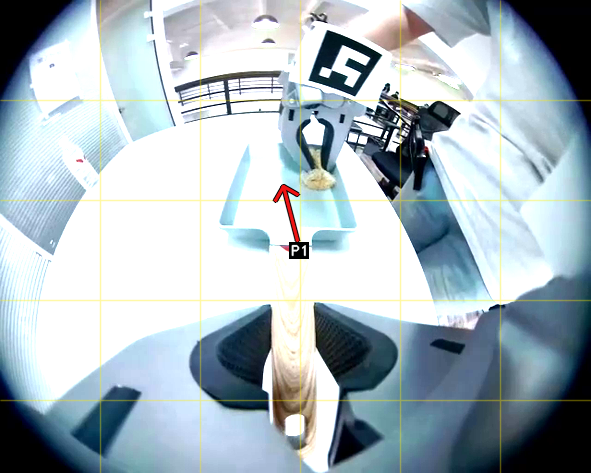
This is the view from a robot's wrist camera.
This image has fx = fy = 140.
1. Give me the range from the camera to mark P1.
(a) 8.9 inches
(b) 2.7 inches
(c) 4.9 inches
(a) 8.9 inches
